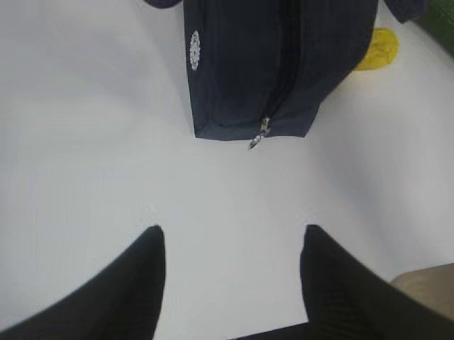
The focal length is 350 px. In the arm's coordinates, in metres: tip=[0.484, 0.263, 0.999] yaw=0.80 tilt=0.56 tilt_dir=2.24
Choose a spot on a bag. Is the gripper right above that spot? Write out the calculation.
Bag: pixel (269, 64)
Spot straight below the gripper: (209, 236)
Gap right in the picture: about 0.039 m
Gap up in the picture: about 0.136 m
Picture right, in the arm's axes = (cos(yaw), sin(yaw)) = (cos(0.80), sin(0.80)) = (0.697, 0.717)
Picture up, in the arm's axes = (-sin(yaw), cos(yaw)) = (-0.717, 0.697)
Move = gap right * picture right + gap up * picture up = 0.039 * (0.697, 0.717) + 0.136 * (-0.717, 0.697) = (-0.070, 0.123) m
Goal = tip + move = (0.484, 0.263) + (-0.070, 0.123) = (0.414, 0.386) m
Length of the move = sqrt((-0.070)^2 + 0.123^2) = 0.142 m
Lined up (within 0.02 m)? 0.142 >= 0.02, so no
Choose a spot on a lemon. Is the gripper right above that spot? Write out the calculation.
Lemon: pixel (376, 50)
Spot straight below the gripper: (209, 236)
Gap right in the picture: about 0.183 m
Gap up in the picture: about 0.207 m
Picture right, in the arm's axes = (cos(yaw), sin(yaw)) = (cos(0.80), sin(0.80)) = (0.697, 0.717)
Picture up, in the arm's axes = (-sin(yaw), cos(yaw)) = (-0.717, 0.697)
Move = gap right * picture right + gap up * picture up = 0.183 * (0.697, 0.717) + 0.207 * (-0.717, 0.697) = (-0.021, 0.275) m
Goal = tip + move = (0.484, 0.263) + (-0.021, 0.275) = (0.463, 0.538) m
Length of the move = sqrt((-0.021)^2 + 0.275^2) = 0.276 m
Lined up (within 0.02 m)? 0.276 >= 0.02, so no
